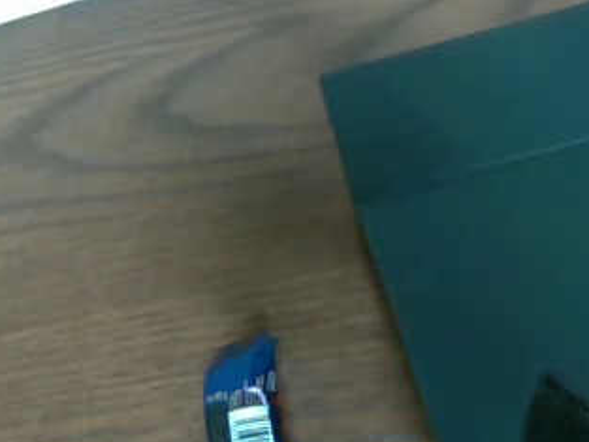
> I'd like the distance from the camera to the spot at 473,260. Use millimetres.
264 millimetres
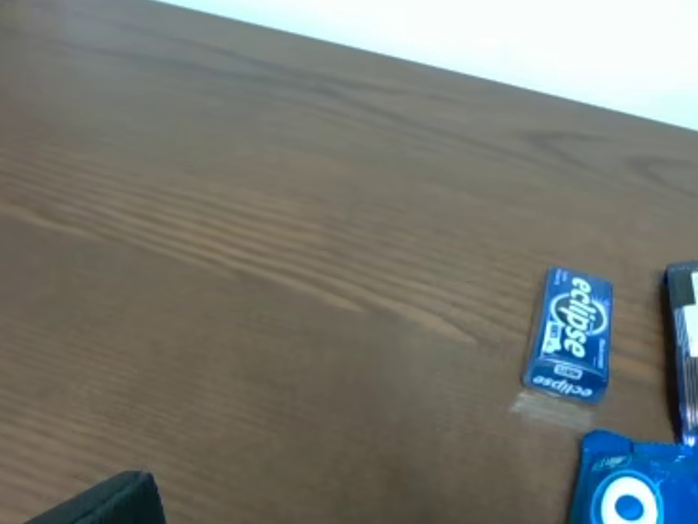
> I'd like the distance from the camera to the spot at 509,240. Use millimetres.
390 millimetres
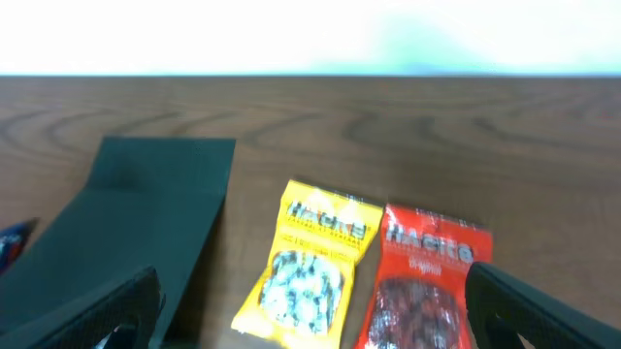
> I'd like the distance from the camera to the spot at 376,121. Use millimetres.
417 millimetres
